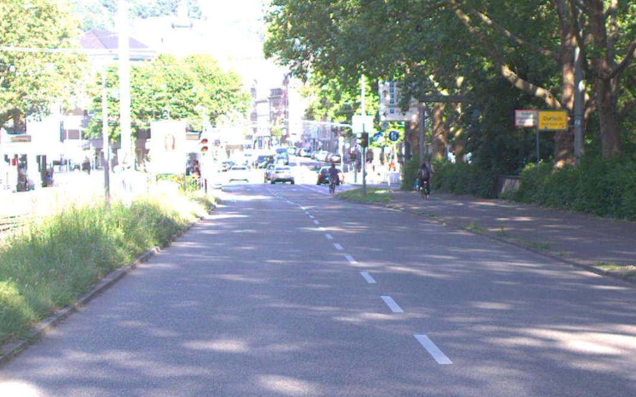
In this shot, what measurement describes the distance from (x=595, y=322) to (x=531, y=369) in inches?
197

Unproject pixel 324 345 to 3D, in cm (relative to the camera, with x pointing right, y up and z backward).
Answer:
(6, -125, -1769)

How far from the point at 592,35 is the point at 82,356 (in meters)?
54.3

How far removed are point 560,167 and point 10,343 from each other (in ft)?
193

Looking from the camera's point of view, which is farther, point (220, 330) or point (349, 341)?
point (220, 330)

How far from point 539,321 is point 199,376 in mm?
6217

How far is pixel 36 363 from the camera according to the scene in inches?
633

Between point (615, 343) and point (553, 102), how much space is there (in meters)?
58.4

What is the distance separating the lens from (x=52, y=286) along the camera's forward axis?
20566 mm

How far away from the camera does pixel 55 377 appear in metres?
14.9

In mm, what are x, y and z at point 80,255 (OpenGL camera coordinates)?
(-2828, -675, -24666)

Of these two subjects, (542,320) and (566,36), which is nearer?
(542,320)

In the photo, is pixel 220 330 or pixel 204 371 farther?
pixel 220 330

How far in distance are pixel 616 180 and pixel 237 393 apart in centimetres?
4499

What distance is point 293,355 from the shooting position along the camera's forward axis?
16.8 meters

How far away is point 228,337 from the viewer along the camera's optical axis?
18555mm

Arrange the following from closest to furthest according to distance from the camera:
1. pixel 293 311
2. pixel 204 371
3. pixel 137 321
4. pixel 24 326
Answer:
pixel 204 371
pixel 24 326
pixel 137 321
pixel 293 311

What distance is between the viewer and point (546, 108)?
7644 centimetres

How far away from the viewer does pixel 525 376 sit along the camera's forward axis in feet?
49.7

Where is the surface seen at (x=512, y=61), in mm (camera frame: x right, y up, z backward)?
(6690, 4682, -71698)

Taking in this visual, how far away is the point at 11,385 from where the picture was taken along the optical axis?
14.4m

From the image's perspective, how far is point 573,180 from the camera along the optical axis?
6804 centimetres

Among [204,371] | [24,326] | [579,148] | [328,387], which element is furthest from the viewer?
[579,148]
